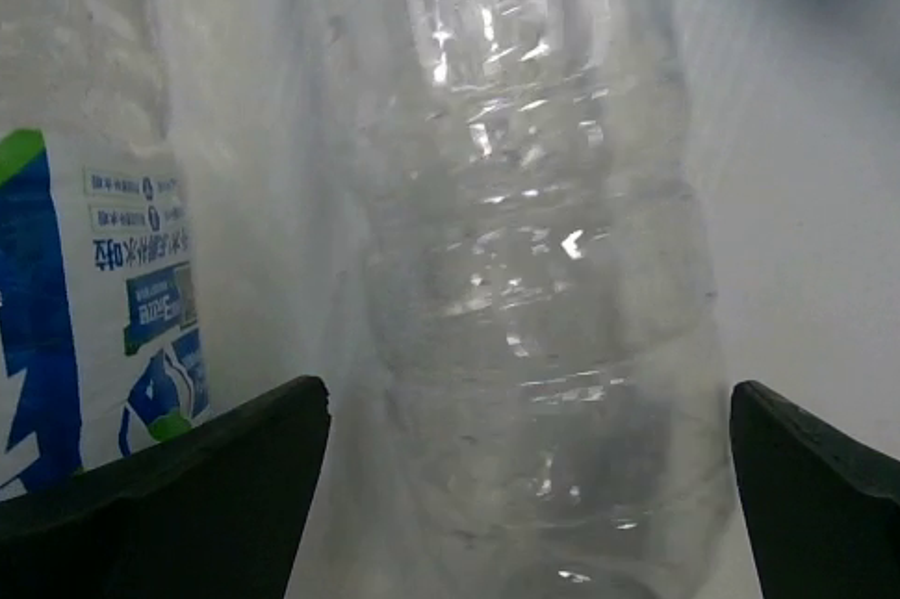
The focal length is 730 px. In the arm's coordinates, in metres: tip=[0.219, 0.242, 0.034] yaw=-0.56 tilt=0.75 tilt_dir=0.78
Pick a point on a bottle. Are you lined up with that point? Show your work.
Bottle: pixel (492, 2)
Spot straight below the gripper: (509, 372)
Gap right in the picture ≈ -0.002 m
Gap up in the picture ≈ 0.082 m
Picture right, in the arm's axes = (cos(yaw), sin(yaw)) = (cos(-0.56), sin(-0.56)) = (0.847, -0.531)
Picture up, in the arm's axes = (-sin(yaw), cos(yaw)) = (0.531, 0.847)
Move = gap right × picture right + gap up × picture up = -0.002 × (0.847, -0.531) + 0.082 × (0.531, 0.847) = (0.042, 0.071) m
Target = tip + move = (0.219, 0.242) + (0.042, 0.071) = (0.261, 0.313) m
Length of the move = √(0.042² + 0.071²) = 0.082 m
Lined up (within 0.02 m)? 0.082 ≥ 0.02, so no
